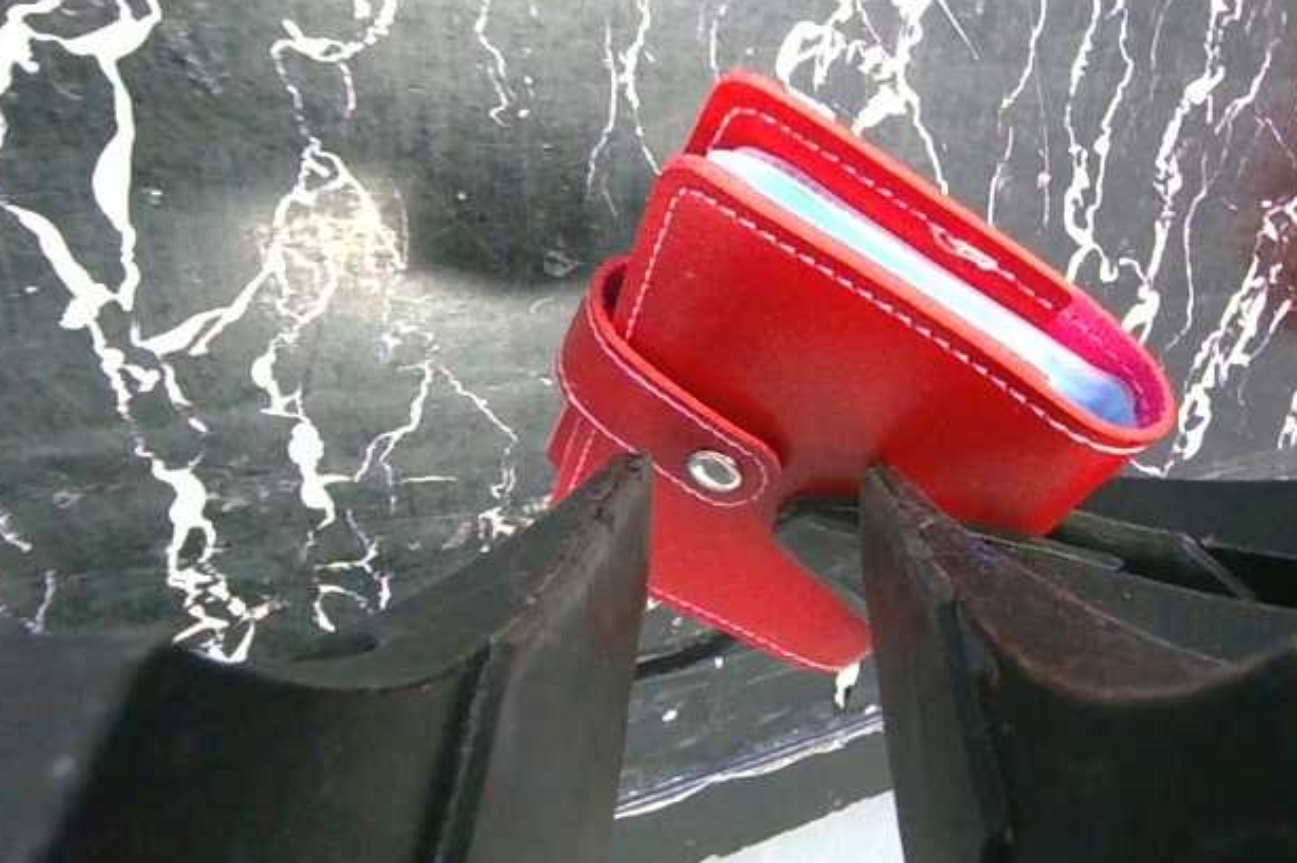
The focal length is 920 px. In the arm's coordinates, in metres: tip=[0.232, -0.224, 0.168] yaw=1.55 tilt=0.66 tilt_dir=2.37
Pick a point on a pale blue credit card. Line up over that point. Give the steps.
Pale blue credit card: pixel (783, 185)
Where the gripper would land: (736, 468)
Error right in the image ~ 0.001 m
Error up in the image ~ 0.050 m
Image right, in the arm's axes = (cos(yaw), sin(yaw)) = (cos(1.55), sin(1.55)) = (0.021, 1.000)
Image up, in the arm's axes = (-sin(yaw), cos(yaw)) = (-1.000, 0.021)
Move = error right * image right + error up * image up = 0.001 * (0.021, 1.000) + 0.050 * (-1.000, 0.021) = (-0.050, 0.002) m
Target = tip + move = (0.232, -0.224) + (-0.050, 0.002) = (0.182, -0.222) m
Distance to move = sqrt((-0.050)**2 + 0.002**2) = 0.050 m
Lined up before the move (within 0.02 m)? 0.050 >= 0.02, so no
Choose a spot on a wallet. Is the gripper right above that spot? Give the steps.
Wallet: pixel (790, 354)
Where the gripper would land: (736, 468)
Error right in the image ~ 0.001 m
Error up in the image ~ 0.026 m
Image right, in the arm's axes = (cos(yaw), sin(yaw)) = (cos(1.55), sin(1.55)) = (0.021, 1.000)
Image up, in the arm's axes = (-sin(yaw), cos(yaw)) = (-1.000, 0.021)
Move = error right * image right + error up * image up = 0.001 * (0.021, 1.000) + 0.026 * (-1.000, 0.021) = (-0.026, 0.002) m
Target = tip + move = (0.232, -0.224) + (-0.026, 0.002) = (0.206, -0.222) m
Distance to move = sqrt((-0.026)**2 + 0.002**2) = 0.026 m
Lined up (within 0.02 m)? 0.026 >= 0.02, so no
